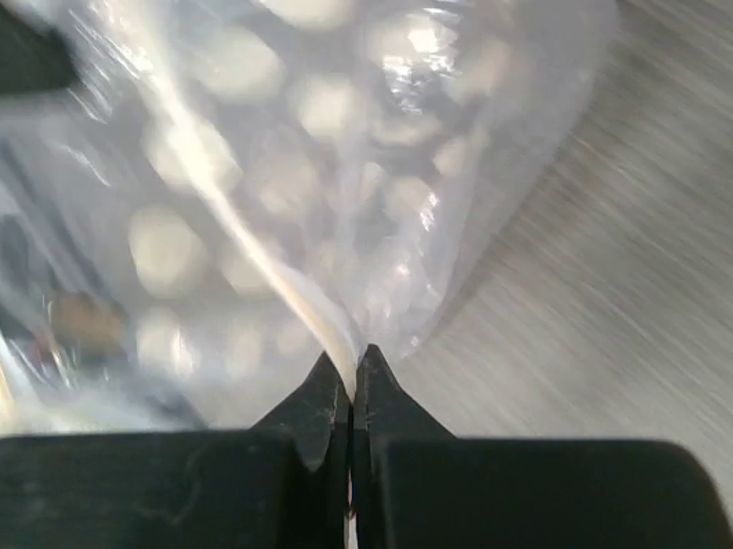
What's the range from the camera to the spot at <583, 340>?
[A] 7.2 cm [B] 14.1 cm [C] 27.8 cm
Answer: [C] 27.8 cm
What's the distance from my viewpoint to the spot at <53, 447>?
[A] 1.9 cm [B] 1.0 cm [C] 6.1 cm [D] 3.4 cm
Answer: [D] 3.4 cm
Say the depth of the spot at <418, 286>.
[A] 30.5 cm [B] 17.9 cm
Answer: [A] 30.5 cm
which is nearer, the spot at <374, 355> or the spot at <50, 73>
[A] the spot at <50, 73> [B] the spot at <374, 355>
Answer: [B] the spot at <374, 355>
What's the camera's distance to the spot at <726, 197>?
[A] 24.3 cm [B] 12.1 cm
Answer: [A] 24.3 cm
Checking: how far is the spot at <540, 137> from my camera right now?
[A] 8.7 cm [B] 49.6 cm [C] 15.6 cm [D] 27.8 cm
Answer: [D] 27.8 cm
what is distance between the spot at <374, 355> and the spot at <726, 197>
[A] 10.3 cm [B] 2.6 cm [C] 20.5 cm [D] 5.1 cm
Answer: [C] 20.5 cm
